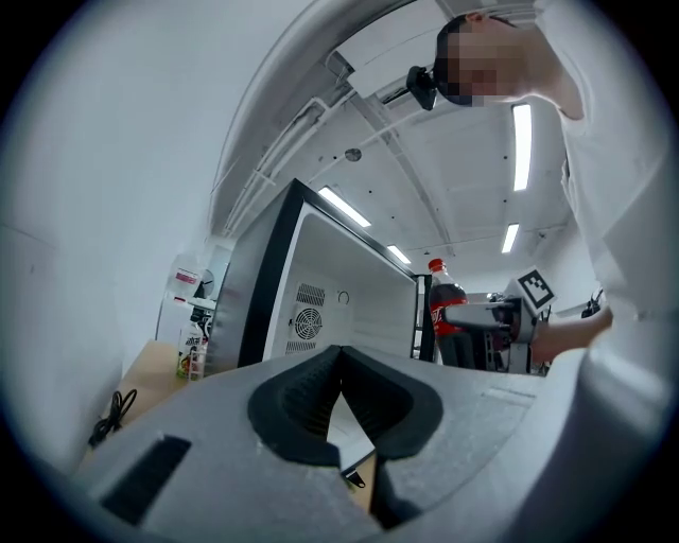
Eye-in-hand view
Find which of the fridge at pixel 317,308 and pixel 383,160 lies farther from the camera.
Pixel 383,160.
What's the range from the camera to pixel 406,270? Give it in metres. A rough figure will do.
0.4 meters.
What's the depth of pixel 294,328 in this frame? Give it in metres. A rough figure will do.
0.4 meters.
